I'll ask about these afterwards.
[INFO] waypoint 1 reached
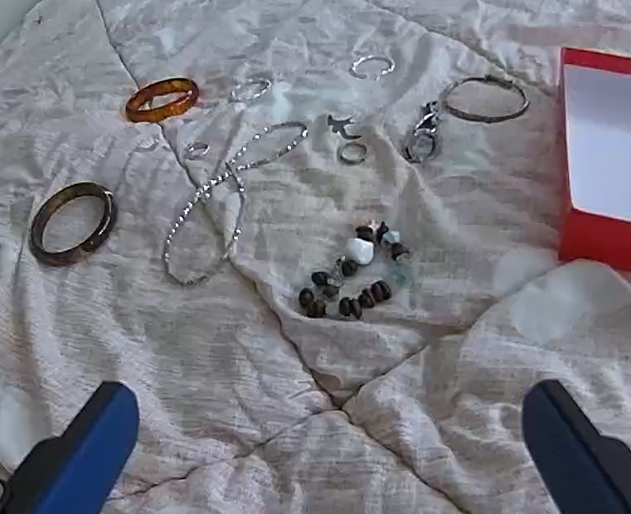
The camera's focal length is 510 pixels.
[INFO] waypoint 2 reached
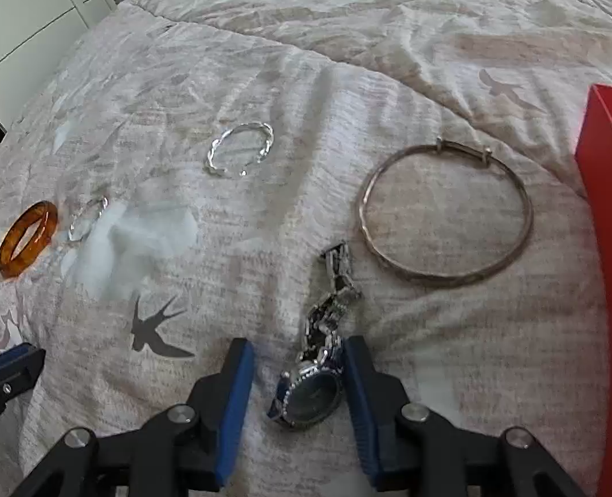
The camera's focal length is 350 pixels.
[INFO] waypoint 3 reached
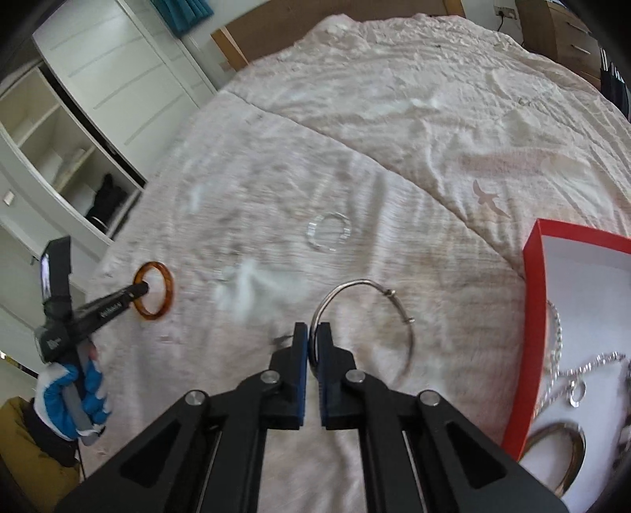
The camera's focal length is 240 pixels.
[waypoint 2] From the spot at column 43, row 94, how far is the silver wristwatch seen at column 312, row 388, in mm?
942
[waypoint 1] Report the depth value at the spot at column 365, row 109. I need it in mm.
389
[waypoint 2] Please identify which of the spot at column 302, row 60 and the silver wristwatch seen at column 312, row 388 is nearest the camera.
silver wristwatch seen at column 312, row 388
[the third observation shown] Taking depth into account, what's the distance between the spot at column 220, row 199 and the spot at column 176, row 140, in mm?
808
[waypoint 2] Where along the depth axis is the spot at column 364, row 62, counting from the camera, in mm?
194
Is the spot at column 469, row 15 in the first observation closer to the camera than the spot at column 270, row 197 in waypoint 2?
No
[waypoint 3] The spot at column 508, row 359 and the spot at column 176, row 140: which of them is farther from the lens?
spot at column 176, row 140
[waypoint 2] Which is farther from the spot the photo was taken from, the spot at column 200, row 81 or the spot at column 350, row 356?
spot at column 200, row 81
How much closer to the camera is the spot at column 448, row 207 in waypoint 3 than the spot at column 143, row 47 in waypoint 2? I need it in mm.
235
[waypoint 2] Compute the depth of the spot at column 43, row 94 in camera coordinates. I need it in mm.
629
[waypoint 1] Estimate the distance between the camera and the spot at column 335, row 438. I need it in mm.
224
